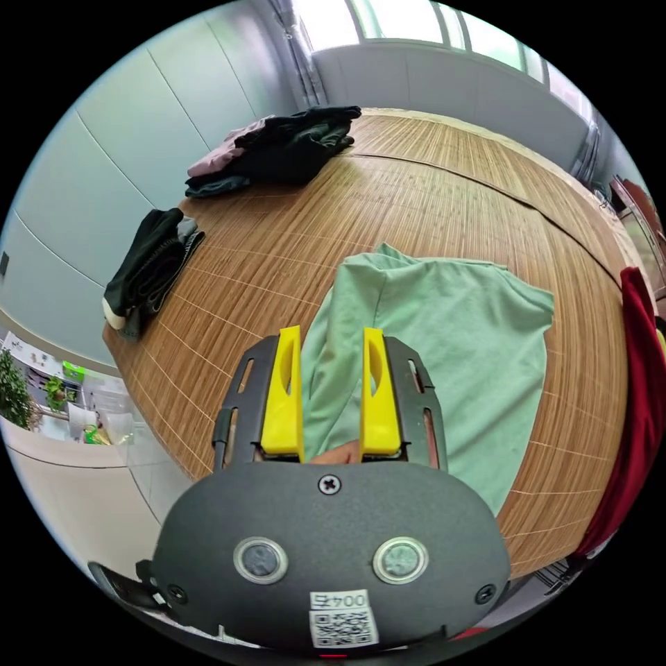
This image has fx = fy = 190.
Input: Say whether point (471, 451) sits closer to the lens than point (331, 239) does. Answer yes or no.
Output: Yes
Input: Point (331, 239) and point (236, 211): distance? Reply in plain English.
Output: The distance is about 0.344 m.
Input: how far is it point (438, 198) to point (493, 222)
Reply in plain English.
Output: Close to 0.134 m.
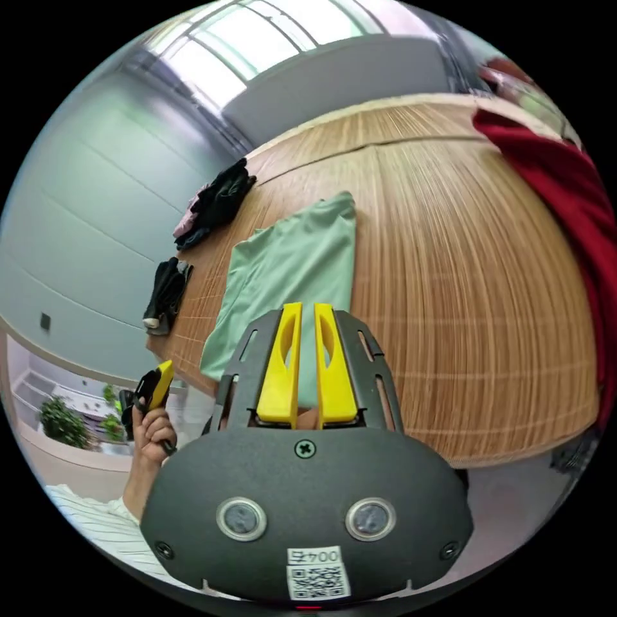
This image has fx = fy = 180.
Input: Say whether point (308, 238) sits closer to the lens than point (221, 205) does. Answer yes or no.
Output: Yes
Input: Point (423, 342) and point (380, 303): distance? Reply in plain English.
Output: The distance is about 0.098 m.
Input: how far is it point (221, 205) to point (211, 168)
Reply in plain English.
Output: Close to 2.069 m.
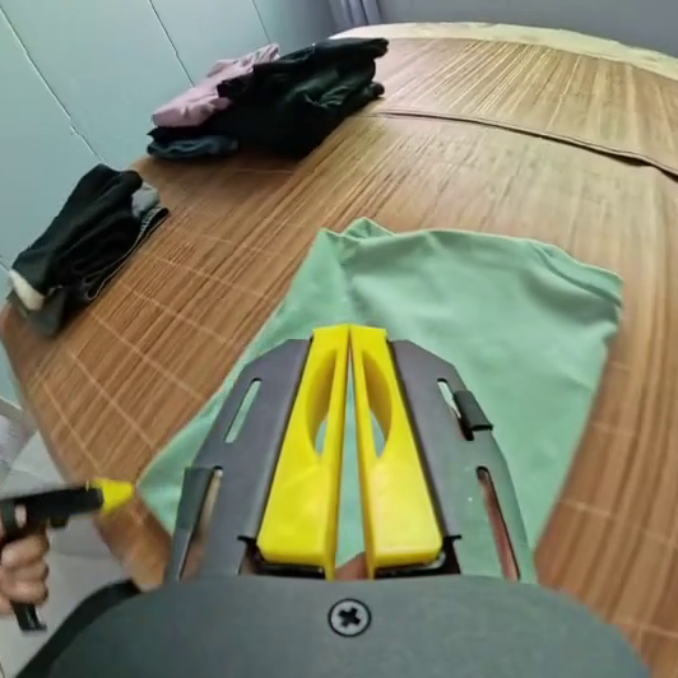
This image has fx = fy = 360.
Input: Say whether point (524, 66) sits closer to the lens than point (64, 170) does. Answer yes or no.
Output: Yes
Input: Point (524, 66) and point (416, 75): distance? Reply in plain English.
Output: The distance is about 0.314 m.
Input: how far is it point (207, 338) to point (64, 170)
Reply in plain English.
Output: Close to 1.550 m.
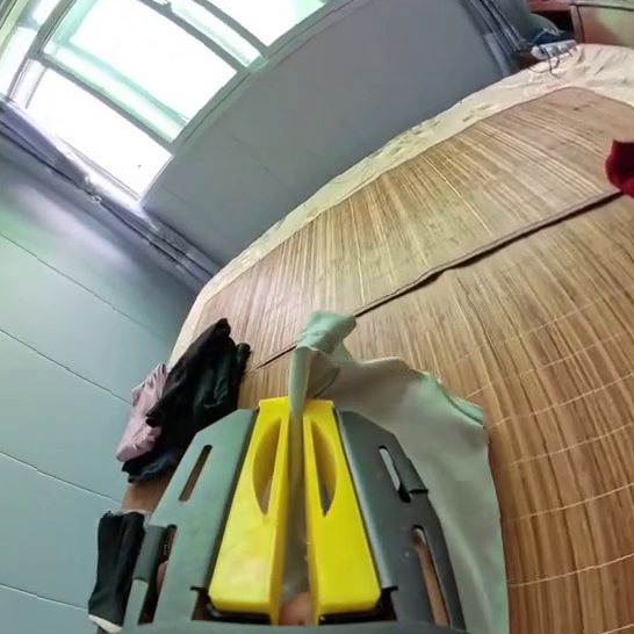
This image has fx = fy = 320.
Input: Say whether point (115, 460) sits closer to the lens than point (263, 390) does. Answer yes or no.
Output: No
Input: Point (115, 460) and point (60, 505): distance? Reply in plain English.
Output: The distance is about 0.456 m.
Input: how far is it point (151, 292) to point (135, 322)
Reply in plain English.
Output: Close to 0.371 m.
